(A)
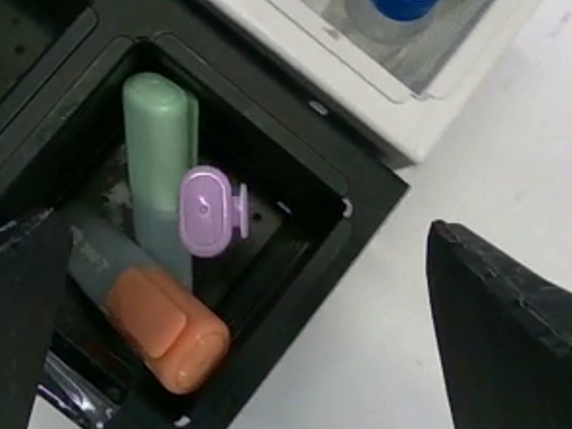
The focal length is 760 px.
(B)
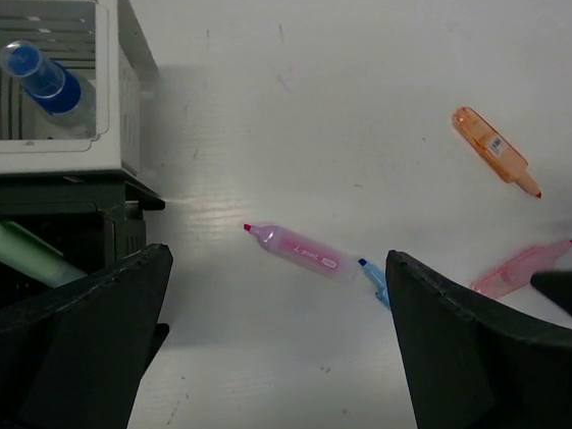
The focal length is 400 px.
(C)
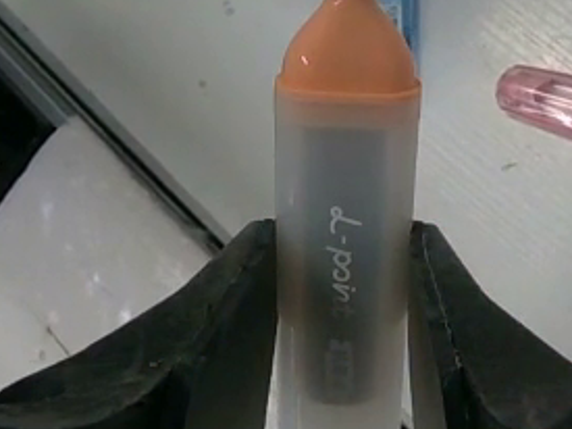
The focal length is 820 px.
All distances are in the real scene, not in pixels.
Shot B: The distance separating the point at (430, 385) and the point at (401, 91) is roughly 31.6 centimetres.
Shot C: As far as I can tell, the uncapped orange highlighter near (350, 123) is 12.7 centimetres from the camera.
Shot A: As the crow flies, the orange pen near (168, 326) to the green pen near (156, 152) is 5.3 centimetres.
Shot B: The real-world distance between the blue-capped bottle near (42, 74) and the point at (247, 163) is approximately 17.9 centimetres.
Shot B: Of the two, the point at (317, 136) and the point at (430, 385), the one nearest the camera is the point at (430, 385).
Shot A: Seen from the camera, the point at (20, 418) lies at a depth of 12.9 centimetres.
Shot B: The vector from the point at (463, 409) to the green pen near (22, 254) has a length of 22.2 centimetres.
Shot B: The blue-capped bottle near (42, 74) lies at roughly 18.3 centimetres from the camera.
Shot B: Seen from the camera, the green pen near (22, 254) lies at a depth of 21.4 centimetres.
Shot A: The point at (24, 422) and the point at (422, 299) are 24.2 centimetres apart.
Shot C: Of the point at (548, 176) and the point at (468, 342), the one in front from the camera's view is the point at (468, 342).
